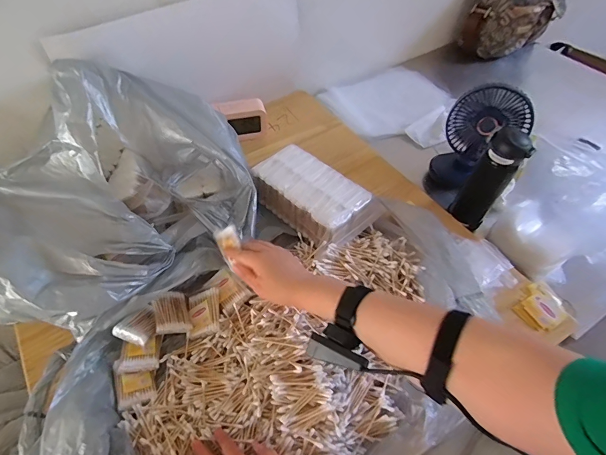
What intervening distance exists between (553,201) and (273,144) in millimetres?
559

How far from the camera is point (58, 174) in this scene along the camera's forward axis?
586 mm

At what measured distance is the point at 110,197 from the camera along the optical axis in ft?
1.91

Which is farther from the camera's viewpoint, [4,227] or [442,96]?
[442,96]

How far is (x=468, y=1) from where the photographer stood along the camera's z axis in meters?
1.24

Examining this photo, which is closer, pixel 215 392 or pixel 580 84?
pixel 215 392

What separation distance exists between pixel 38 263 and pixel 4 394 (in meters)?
0.60

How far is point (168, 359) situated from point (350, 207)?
38.2 cm

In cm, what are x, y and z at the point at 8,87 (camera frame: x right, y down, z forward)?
(-51.8, -24.5, 60.5)

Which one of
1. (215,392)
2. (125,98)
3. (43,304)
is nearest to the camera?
(43,304)

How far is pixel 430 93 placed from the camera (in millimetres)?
1093

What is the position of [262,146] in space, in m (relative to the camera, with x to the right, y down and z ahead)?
(-0.098, -0.189, 0.870)

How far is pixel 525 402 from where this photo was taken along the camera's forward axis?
1.111 ft

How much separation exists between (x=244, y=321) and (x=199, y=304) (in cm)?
8.0

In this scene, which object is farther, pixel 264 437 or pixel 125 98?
pixel 125 98

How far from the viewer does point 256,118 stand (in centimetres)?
83.8

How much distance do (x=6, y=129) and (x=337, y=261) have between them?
64.4cm

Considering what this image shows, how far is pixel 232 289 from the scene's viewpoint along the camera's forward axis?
59.6 cm

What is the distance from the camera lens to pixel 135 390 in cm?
49.7

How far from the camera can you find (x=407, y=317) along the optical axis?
410 millimetres

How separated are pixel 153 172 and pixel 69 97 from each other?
0.551 feet

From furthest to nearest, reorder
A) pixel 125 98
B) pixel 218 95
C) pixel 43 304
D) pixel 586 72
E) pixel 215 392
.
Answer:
pixel 586 72, pixel 218 95, pixel 125 98, pixel 215 392, pixel 43 304

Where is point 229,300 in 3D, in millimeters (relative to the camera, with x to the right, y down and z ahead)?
(-121, 120, 586)
